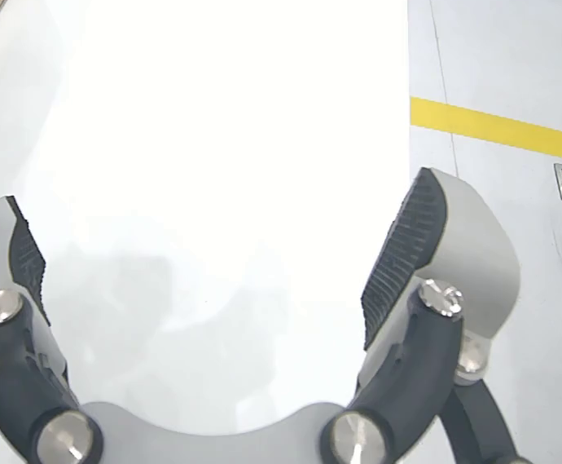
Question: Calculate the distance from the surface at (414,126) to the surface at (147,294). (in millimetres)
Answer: 981 mm.

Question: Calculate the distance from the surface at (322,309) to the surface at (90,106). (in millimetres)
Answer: 195 mm.

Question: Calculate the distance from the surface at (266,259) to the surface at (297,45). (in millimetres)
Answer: 172 mm.

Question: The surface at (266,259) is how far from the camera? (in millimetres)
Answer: 247 mm.

